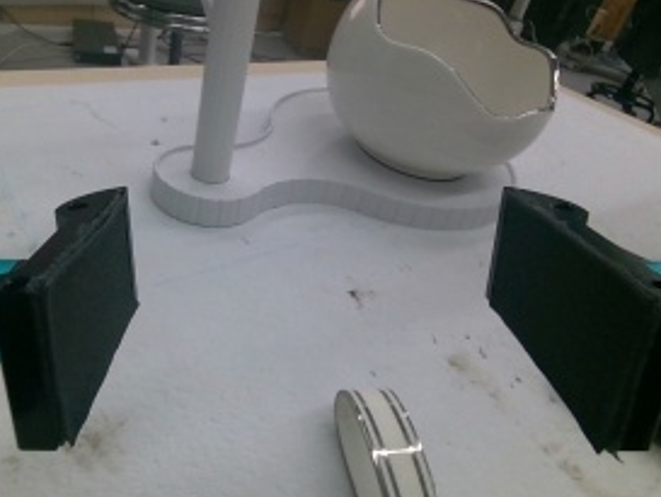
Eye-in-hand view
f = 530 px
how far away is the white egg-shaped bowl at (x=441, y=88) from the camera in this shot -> 26.0 centimeters
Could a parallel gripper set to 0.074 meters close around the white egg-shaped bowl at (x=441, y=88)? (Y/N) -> N
